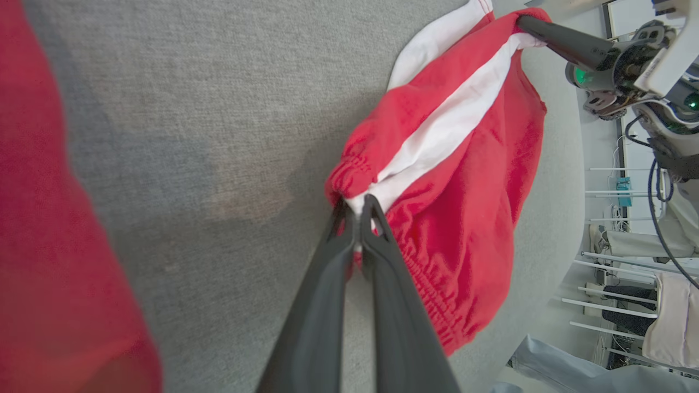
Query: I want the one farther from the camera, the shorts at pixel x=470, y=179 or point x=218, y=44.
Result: The shorts at pixel x=470, y=179.
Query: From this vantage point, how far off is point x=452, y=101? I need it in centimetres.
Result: 21 cm.
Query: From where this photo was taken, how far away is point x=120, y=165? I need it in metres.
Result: 0.10 m.
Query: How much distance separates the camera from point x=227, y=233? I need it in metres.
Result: 0.12 m.
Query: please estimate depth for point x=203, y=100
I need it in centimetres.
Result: 12 cm.
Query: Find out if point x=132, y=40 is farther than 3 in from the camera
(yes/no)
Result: Yes.
